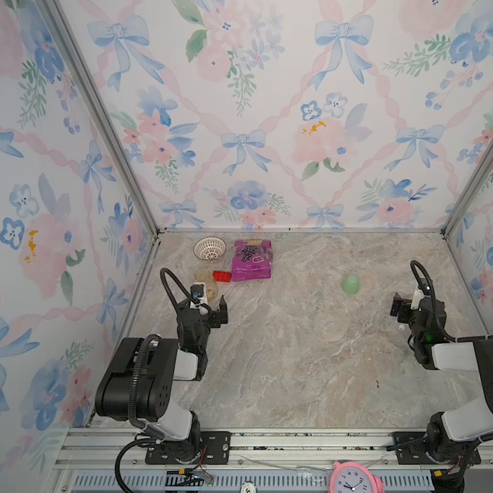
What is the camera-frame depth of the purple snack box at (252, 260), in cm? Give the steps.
Real size ≈ 14.6 cm
Edge pixels: (231, 260), (273, 260)
Apparent size = 273 − 231 = 42 px
Focal length ≈ 310 px
Distance from the camera = focal length × real size / apparent size = 310 × 14.6 / 42 = 107.8 cm
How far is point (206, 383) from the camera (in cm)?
86.1
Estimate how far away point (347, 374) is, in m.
0.878
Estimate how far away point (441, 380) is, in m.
0.868
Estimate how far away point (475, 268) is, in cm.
110.5
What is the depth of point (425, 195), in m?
1.147
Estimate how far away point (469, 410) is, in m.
0.576
